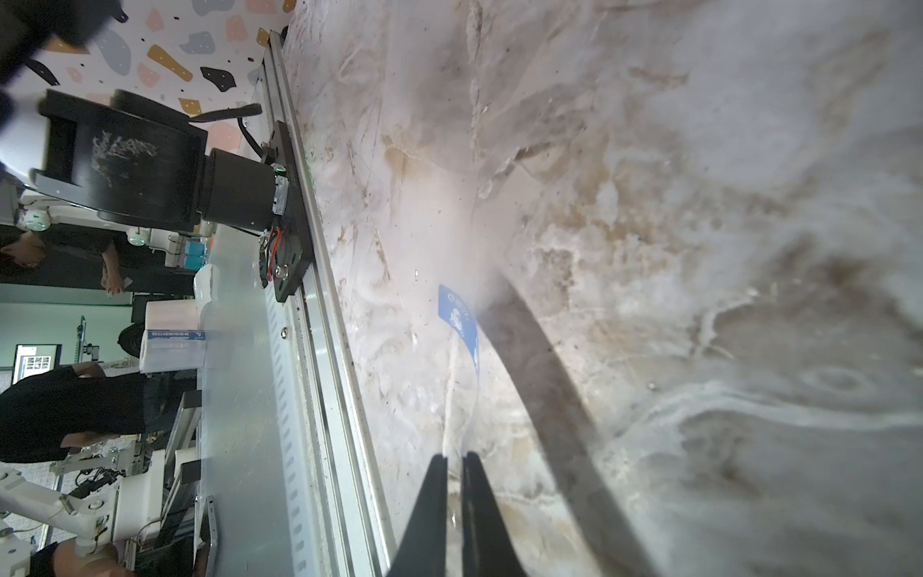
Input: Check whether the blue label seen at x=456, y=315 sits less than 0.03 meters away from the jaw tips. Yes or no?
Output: no
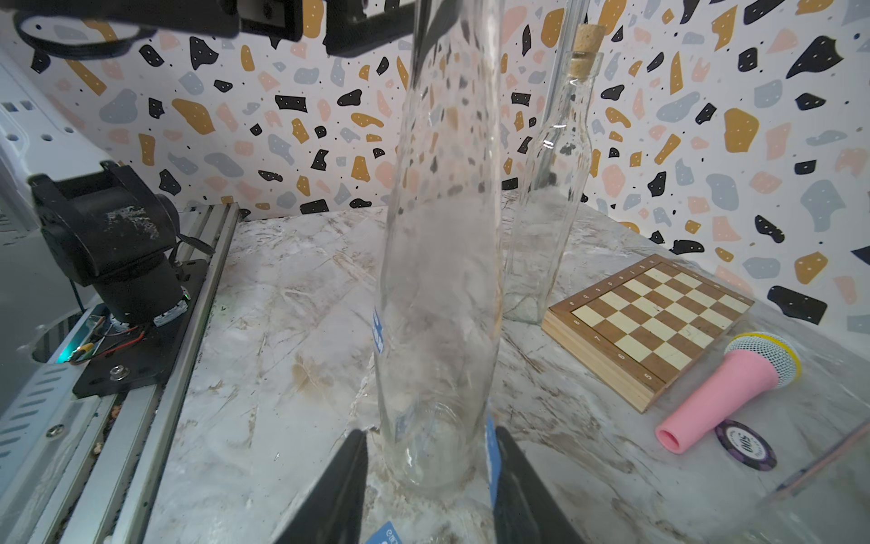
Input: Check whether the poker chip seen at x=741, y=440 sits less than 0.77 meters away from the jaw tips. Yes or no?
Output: yes
